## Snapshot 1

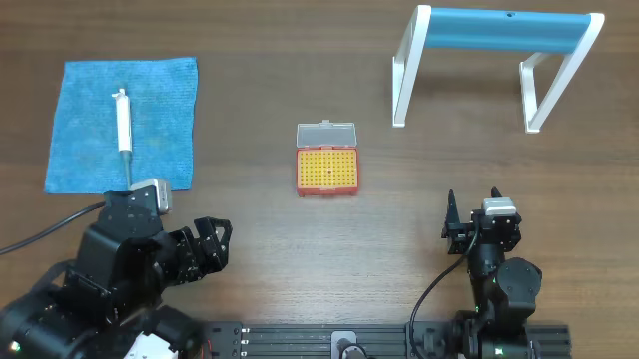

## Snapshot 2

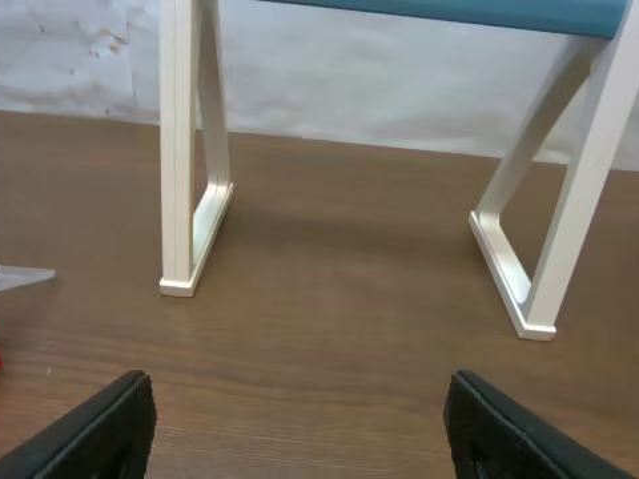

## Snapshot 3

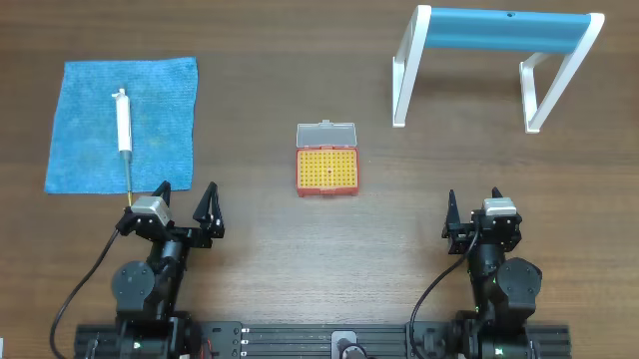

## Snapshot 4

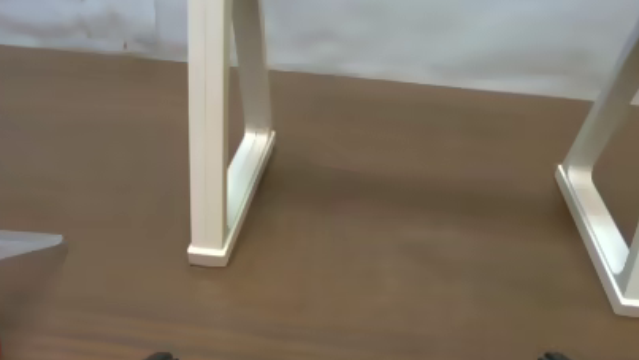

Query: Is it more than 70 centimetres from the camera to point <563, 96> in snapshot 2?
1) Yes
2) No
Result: 2) No
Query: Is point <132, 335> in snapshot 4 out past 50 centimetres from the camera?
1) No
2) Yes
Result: 1) No
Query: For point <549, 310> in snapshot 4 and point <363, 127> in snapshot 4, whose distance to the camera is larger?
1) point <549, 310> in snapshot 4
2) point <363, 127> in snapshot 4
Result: 2) point <363, 127> in snapshot 4
